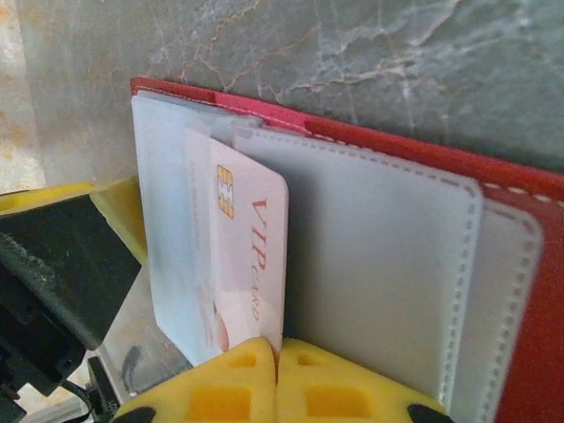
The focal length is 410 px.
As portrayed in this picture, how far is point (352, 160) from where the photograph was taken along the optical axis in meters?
0.073

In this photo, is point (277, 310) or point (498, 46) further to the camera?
point (277, 310)

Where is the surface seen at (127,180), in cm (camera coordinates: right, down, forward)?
(-6.6, -1.4, 17.5)

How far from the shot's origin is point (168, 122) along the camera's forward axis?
0.125m

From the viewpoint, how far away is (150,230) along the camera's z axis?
0.156m

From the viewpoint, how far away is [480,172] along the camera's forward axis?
0.057 meters

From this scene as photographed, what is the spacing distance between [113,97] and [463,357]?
19.2 cm

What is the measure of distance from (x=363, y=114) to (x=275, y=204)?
2.4cm

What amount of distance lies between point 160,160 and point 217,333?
0.059 meters

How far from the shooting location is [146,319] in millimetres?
233

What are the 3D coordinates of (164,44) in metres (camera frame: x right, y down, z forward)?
(-0.040, -0.057, 0.139)

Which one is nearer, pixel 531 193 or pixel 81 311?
pixel 531 193

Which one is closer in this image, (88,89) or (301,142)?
(301,142)

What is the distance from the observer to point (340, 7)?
73mm

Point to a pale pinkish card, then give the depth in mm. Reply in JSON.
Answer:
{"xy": [251, 232], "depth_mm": 93}

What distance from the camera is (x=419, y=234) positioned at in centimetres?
6.5

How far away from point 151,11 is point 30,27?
0.318 metres

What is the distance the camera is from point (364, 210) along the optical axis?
73 mm

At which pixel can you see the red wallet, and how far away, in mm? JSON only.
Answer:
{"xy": [560, 324], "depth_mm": 52}
